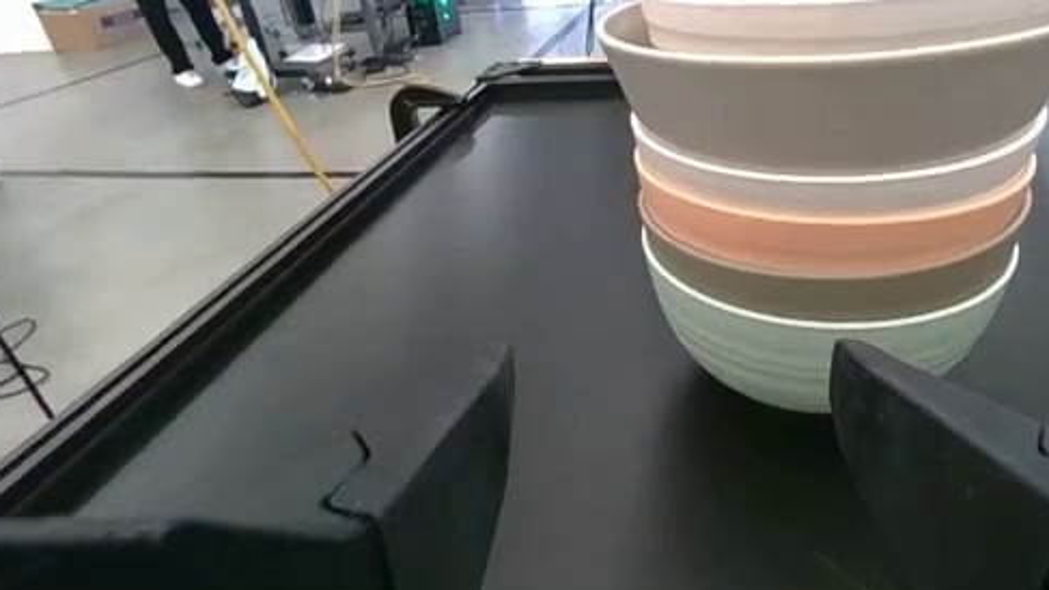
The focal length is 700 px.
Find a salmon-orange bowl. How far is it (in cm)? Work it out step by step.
Position in the image: (795, 246)
Edges: (648, 214), (1014, 220)
Size in the image = √((1014 - 648)² + (220 - 214)²) = 366 px
True size ≈ 12.5 cm
Depth = focal length × true size / size in the image = 700 × 12.5 / 366 = 23.9 cm
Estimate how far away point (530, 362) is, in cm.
36.4
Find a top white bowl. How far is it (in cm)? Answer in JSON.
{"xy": [724, 3], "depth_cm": 20.5}
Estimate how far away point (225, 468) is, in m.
0.32
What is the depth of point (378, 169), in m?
0.59
